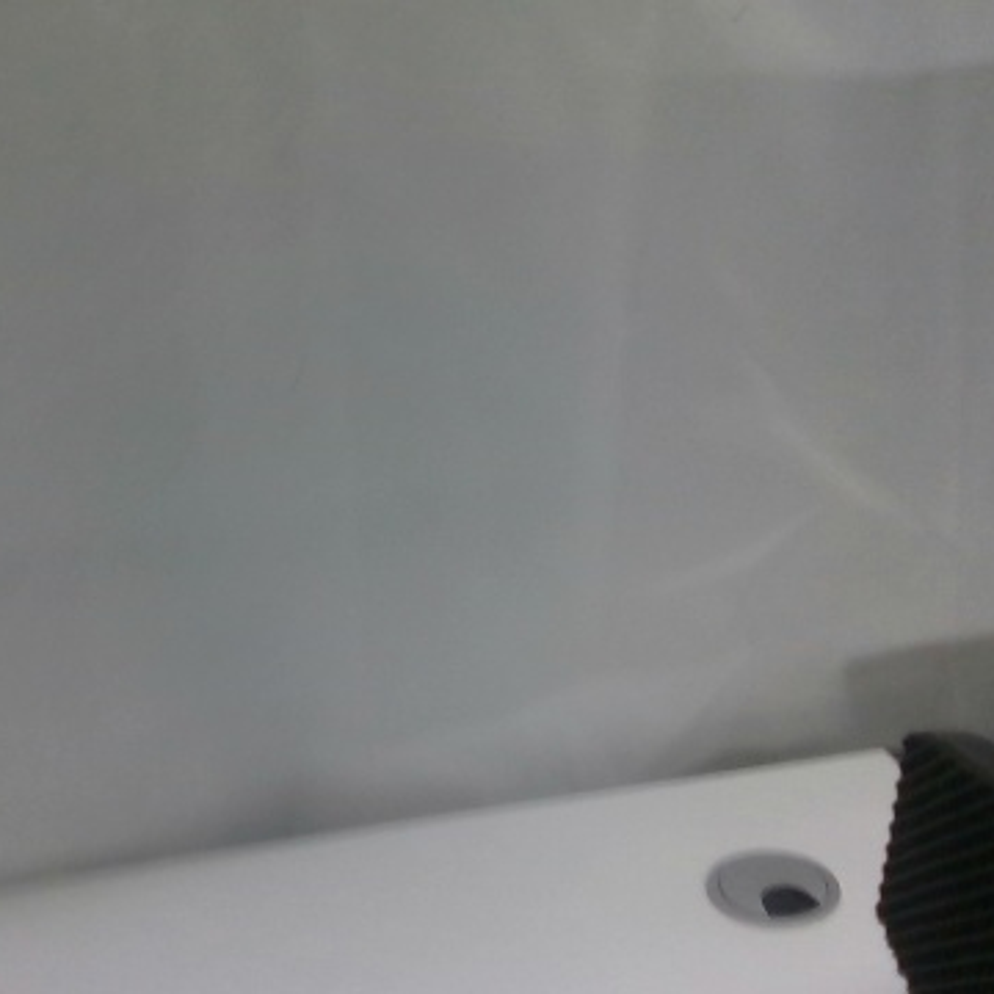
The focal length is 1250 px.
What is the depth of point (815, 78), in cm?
59.3
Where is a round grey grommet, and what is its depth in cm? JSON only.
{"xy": [771, 887], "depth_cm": 55.9}
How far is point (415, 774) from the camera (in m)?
0.665
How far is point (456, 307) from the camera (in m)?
0.594
